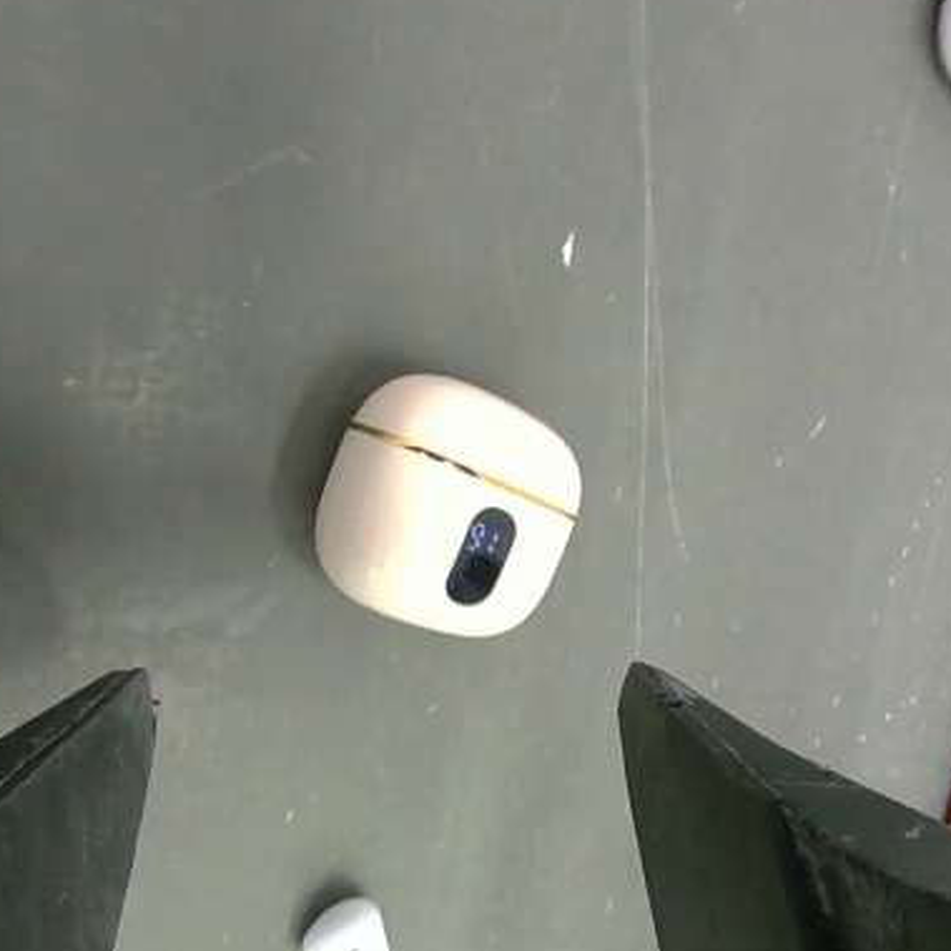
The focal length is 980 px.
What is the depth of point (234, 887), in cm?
19.7
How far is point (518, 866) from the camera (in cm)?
24.9
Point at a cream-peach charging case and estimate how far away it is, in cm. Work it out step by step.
Position in the image: (450, 503)
Endpoints: (405, 622), (491, 397)
Apparent size = sqrt((491 - 405)^2 + (622 - 397)^2) = 241 px
Actual size: about 4.3 cm
Distance from the camera = focal length * actual size / apparent size = 980 * 4.3 / 241 = 17.5 cm
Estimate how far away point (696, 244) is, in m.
0.224
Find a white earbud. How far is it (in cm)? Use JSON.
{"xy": [345, 944], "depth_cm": 21.0}
